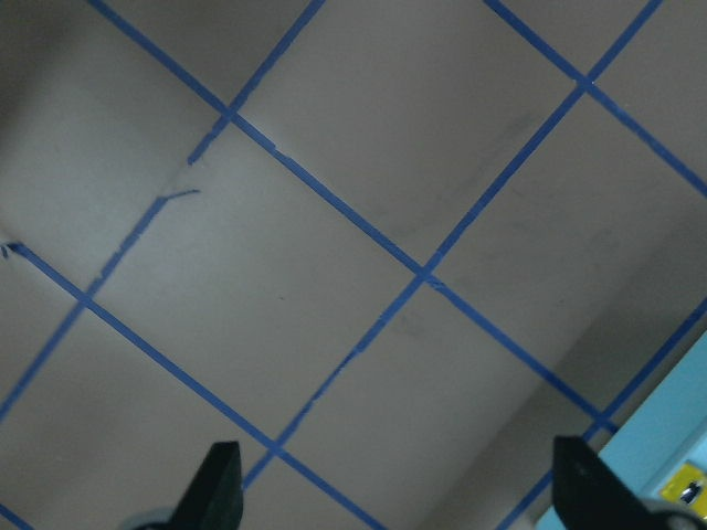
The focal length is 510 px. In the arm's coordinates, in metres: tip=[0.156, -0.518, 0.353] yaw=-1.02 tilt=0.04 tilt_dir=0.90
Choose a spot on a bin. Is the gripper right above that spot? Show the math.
Bin: pixel (663, 453)
Where the gripper would land: (373, 301)
Offset right in the picture ≈ 0.251 m
Offset up in the picture ≈ -0.127 m
Picture right, in the arm's axes = (cos(yaw), sin(yaw)) = (cos(-1.02), sin(-1.02)) = (0.523, -0.852)
Picture up, in the arm's axes = (-sin(yaw), cos(yaw)) = (0.852, 0.523)
Move = offset right * picture right + offset up * picture up = 0.251 * (0.523, -0.852) + (-0.127) * (0.852, 0.523) = (0.023, -0.280) m
New position = tip + move = (0.156, -0.518) + (0.023, -0.280) = (0.179, -0.798) m
Distance to move = sqrt(0.023^2 + (-0.280)^2) = 0.281 m
Lined up (within 0.02 m)? 0.281 >= 0.02, so no
